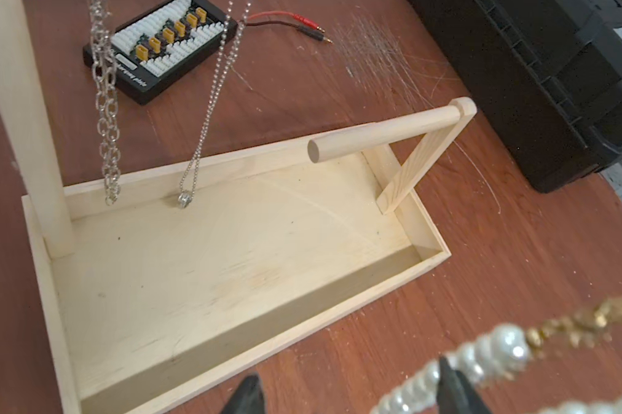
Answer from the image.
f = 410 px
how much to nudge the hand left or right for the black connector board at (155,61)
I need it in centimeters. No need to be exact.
left: 19 cm

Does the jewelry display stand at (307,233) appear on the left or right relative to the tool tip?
left

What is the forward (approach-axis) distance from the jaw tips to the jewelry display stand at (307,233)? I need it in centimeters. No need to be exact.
24 cm

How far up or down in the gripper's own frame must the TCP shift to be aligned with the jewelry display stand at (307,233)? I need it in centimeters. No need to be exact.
down: 14 cm

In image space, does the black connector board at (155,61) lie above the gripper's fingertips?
yes

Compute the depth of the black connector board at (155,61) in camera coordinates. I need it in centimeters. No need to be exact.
39 cm

